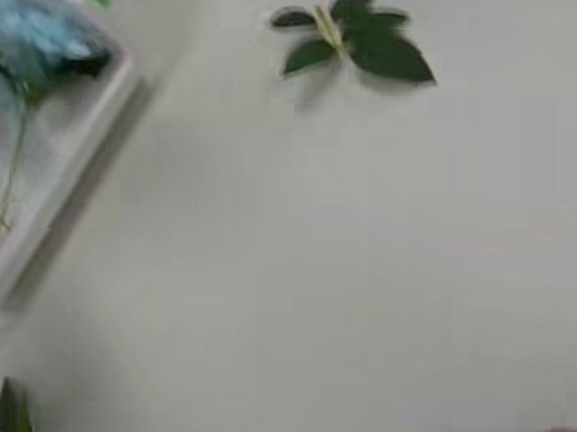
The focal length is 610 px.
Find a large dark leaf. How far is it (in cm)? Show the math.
Position in the image: (314, 50)
Opposite edges: (287, 60), (331, 46)
Span in the image = √((331 - 287)² + (60 - 46)²) = 46 px
Real span ≈ 4.0 cm
Depth = focal length · real span / span in the image = 610 · 4.0 / 46 = 53.0 cm
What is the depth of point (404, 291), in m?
0.43
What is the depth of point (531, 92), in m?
0.43
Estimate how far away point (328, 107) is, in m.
0.52
